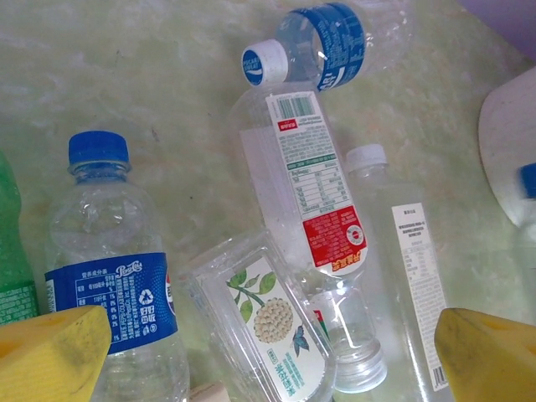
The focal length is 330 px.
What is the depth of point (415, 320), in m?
0.226
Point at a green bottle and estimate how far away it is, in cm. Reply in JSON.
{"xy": [18, 286], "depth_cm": 14.2}
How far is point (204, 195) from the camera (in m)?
0.233
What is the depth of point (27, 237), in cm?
18.2
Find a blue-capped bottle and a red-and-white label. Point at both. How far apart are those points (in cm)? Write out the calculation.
Blue-capped bottle: pixel (105, 255), depth ≈ 15.1 cm
Red-and-white label: pixel (333, 232), depth ≈ 20.4 cm
Offset in the image plane ≈ 11.6 cm
Depth offset = 20.4 - 15.1 = 5.3 cm
Total distance = √(offset in the image plane² + depth offset²) = √(11.6² + 5.3²) = 12.8 cm
